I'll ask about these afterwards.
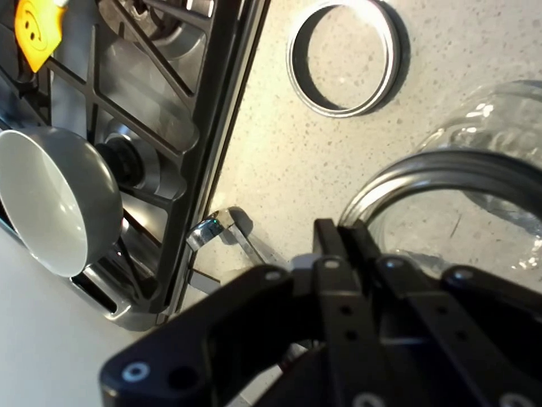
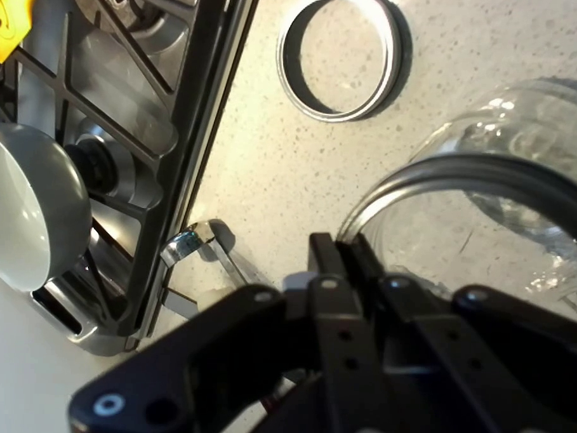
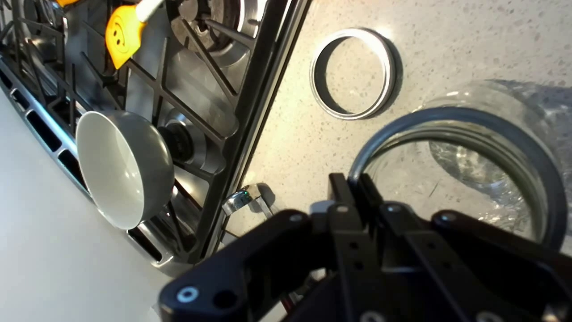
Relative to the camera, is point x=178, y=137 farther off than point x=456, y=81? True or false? True.
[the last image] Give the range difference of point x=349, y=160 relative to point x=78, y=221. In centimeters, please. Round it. -26 centimetres.
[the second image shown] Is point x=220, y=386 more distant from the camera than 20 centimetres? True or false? False.
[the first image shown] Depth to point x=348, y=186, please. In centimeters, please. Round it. 36 centimetres.
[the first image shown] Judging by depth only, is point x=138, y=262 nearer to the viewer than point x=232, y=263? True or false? False.
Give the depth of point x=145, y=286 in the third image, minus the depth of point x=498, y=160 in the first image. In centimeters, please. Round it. 44 centimetres.
